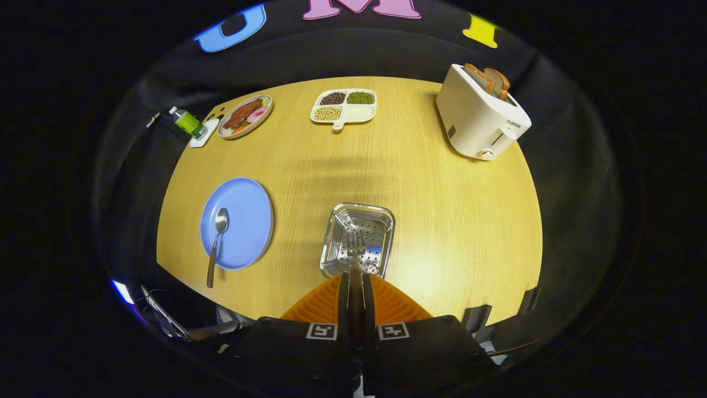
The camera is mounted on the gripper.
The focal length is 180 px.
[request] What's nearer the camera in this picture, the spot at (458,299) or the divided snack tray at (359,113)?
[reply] The spot at (458,299) sits closer.
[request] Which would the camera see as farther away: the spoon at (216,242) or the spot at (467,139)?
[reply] The spoon at (216,242), by depth.
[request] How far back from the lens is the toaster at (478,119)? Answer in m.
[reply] Close to 0.207 m.
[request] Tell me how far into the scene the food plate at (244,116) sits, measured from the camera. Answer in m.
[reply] 0.417 m or so.
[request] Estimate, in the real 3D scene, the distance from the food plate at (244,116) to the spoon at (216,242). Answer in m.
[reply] 0.432 m or so.
